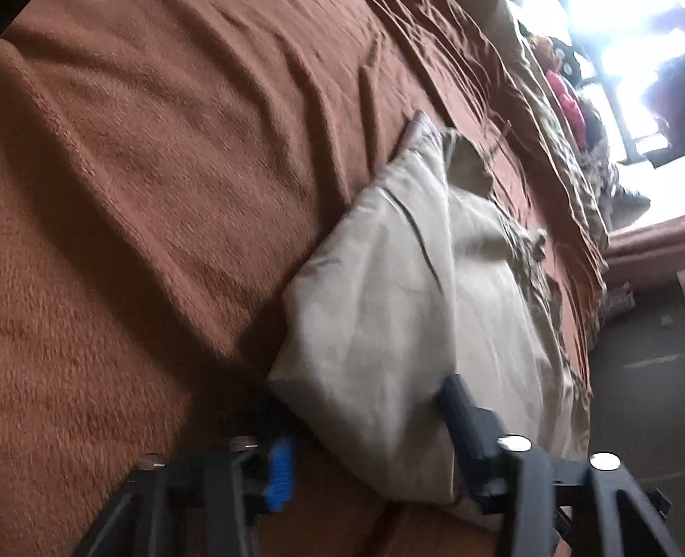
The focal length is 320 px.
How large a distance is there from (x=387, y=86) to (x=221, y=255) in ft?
0.78

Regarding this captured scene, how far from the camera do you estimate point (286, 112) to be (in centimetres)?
14.9

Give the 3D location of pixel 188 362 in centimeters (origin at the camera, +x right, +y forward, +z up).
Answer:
(-4.7, 8.8, -2.5)

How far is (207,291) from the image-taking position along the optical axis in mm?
101

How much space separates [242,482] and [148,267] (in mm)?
67

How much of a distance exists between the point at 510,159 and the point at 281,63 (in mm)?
580

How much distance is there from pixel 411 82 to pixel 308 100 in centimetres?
20.7

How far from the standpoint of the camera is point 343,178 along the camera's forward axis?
0.531 ft

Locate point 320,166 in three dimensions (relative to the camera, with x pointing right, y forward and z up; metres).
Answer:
(-0.012, 0.157, 0.057)

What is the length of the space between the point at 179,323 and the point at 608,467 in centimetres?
13.1

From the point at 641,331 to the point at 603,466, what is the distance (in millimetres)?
2145

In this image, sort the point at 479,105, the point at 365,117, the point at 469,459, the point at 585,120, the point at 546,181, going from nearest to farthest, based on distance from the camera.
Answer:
the point at 469,459 → the point at 365,117 → the point at 479,105 → the point at 546,181 → the point at 585,120

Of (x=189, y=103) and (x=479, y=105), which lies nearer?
(x=189, y=103)

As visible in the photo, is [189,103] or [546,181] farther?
[546,181]

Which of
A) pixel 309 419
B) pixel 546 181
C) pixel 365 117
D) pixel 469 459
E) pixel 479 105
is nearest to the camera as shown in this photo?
pixel 469 459

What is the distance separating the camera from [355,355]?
107 millimetres

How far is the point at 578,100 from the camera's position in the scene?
4.027ft

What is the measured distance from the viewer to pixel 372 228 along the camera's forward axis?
5.47 inches

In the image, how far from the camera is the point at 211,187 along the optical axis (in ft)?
0.36

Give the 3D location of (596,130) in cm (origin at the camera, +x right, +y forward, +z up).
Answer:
(134.6, 120.7, 84.6)

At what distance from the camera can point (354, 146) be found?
0.602 ft

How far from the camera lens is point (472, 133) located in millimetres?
428

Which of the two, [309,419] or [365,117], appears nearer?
[309,419]
